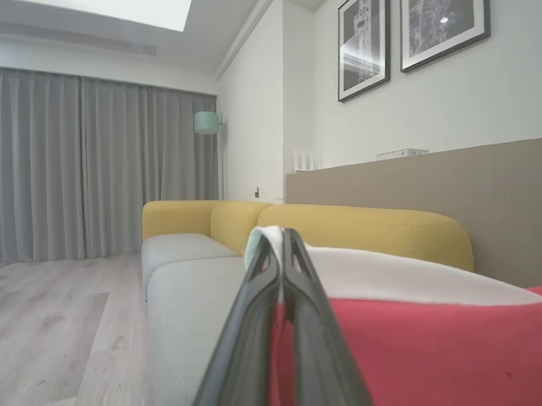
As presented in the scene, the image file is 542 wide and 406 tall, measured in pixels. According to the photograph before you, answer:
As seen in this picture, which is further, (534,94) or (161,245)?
(161,245)

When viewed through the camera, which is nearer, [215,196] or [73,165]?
[73,165]

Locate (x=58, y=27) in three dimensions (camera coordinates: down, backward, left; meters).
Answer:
(-1.718, -2.702, 2.065)

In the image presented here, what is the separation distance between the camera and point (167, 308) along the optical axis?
95.4 cm

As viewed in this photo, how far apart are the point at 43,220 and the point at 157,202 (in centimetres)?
141.2

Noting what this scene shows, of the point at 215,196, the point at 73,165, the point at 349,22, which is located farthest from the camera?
the point at 215,196

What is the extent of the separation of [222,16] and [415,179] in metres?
2.523

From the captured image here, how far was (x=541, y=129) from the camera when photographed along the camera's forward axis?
0.897 m

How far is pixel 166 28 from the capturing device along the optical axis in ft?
9.233

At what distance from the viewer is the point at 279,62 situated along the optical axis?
210.8cm

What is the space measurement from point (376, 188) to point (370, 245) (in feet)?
1.510

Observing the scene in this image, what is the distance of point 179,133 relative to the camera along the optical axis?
3.657 metres

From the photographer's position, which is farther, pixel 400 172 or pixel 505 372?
pixel 400 172

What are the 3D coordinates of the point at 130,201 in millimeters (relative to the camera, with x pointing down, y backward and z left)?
(-22, -3407, 1717)

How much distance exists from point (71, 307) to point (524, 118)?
8.408 ft

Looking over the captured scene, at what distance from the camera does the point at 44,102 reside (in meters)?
3.027

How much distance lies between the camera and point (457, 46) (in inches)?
45.51

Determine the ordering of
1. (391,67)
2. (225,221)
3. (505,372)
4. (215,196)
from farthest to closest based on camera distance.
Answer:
1. (215,196)
2. (225,221)
3. (391,67)
4. (505,372)

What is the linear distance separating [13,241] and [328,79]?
3.571m

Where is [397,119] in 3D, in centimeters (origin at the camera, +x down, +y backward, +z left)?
(-44.6, -146.8, -68.0)

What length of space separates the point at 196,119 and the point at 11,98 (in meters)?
1.922

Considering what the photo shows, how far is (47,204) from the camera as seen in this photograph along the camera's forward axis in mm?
3045

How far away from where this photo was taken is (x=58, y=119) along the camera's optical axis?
308.3cm
